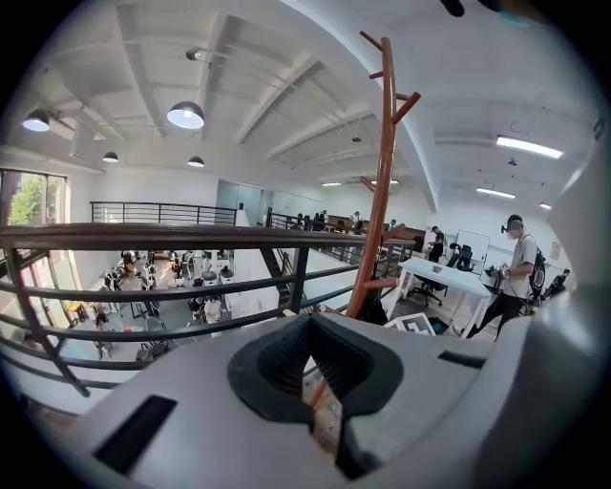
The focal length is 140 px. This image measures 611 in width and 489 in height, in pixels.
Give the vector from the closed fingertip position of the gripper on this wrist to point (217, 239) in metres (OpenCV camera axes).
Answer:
(-0.289, -0.066, 0.306)

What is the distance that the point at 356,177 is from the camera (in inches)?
237.65

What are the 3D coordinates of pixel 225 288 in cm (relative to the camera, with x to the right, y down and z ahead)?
(-30.3, 17.3, 49.3)

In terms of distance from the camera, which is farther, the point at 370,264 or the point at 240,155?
the point at 240,155

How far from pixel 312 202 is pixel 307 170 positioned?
1.81m

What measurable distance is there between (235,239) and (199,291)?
0.753 ft

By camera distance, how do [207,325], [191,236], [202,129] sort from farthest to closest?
[202,129] > [207,325] > [191,236]

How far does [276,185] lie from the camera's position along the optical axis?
22.545ft

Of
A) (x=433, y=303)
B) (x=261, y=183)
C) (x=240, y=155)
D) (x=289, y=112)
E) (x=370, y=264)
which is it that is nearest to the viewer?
(x=370, y=264)

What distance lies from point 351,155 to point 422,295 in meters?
4.75

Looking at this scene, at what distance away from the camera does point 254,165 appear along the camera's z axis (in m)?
5.95

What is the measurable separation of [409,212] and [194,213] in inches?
346.31

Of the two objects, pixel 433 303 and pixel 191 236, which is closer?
pixel 191 236

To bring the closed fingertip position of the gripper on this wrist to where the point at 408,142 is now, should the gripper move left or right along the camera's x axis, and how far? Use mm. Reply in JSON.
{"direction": "right", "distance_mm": 1231}

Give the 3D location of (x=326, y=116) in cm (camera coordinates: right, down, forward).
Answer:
(52.1, -314.4, 290.3)

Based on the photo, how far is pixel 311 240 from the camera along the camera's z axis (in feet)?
2.19

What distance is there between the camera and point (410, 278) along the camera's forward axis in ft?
7.41

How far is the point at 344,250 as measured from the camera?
377.6cm

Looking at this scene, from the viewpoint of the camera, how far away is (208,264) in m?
5.92

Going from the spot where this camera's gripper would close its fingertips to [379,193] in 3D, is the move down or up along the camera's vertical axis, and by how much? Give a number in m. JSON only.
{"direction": "up", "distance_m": 0.163}

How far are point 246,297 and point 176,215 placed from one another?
4.27 meters

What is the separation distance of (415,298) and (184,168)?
809.0cm

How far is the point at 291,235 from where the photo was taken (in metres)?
0.59

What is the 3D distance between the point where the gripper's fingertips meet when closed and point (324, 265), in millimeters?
3884

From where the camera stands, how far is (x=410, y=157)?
1626mm

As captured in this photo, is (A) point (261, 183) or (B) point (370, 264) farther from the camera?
(A) point (261, 183)

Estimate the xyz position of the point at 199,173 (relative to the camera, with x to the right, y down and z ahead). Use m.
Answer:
(-4.261, -2.789, 4.659)
